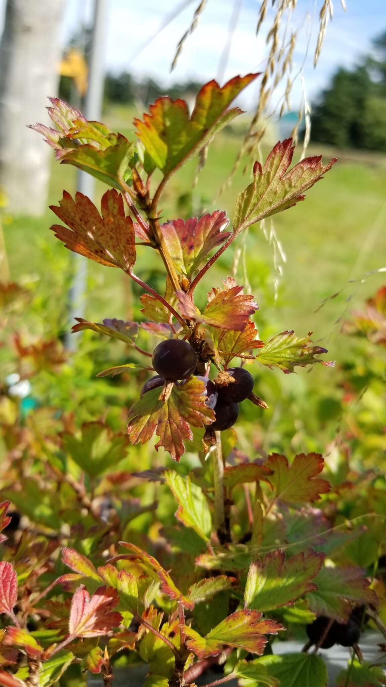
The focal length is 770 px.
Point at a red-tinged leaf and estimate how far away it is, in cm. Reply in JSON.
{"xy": [184, 127], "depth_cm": 16.8}
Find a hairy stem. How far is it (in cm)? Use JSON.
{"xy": [211, 262], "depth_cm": 19.3}
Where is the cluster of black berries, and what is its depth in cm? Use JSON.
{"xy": [186, 365], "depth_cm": 18.6}
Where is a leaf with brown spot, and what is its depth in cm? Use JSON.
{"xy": [97, 229], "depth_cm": 19.2}
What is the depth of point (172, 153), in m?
0.172
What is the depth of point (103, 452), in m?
0.285
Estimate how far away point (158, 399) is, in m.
0.192
